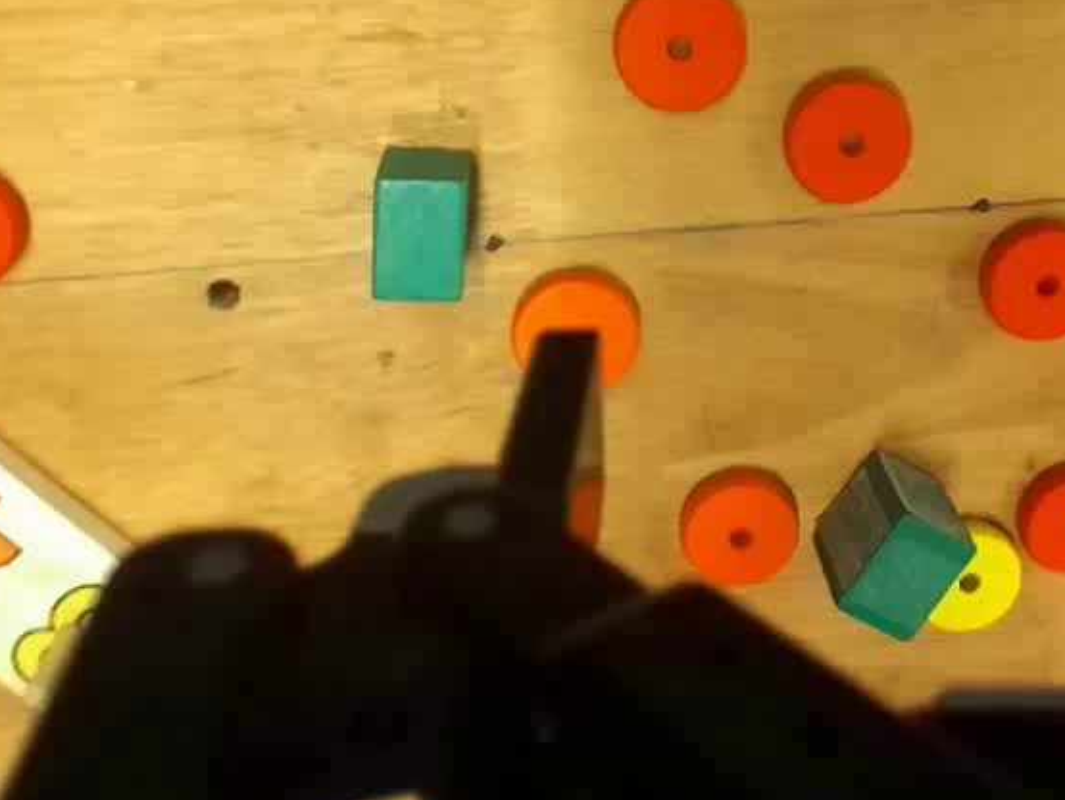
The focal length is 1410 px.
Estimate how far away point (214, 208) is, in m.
0.39
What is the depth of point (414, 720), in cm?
11.3
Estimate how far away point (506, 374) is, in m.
0.42
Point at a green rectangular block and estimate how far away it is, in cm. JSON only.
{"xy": [429, 175], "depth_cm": 36.4}
